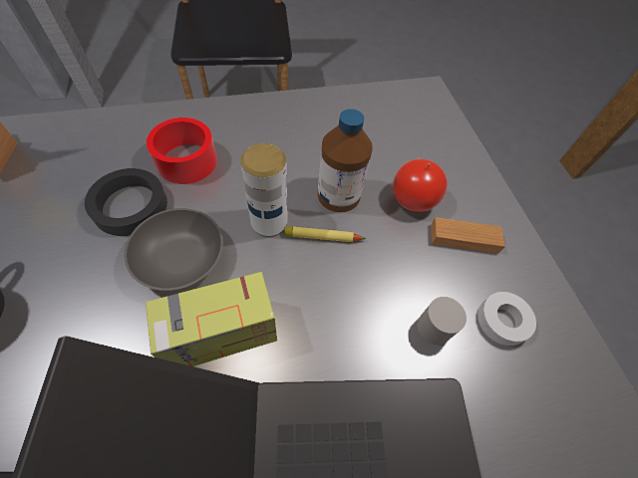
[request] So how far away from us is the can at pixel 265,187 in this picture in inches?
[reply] 17.3 inches
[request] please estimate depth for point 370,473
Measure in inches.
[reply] 15.0 inches
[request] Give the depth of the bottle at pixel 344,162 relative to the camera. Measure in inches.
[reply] 18.7 inches
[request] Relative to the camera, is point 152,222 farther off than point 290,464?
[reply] yep
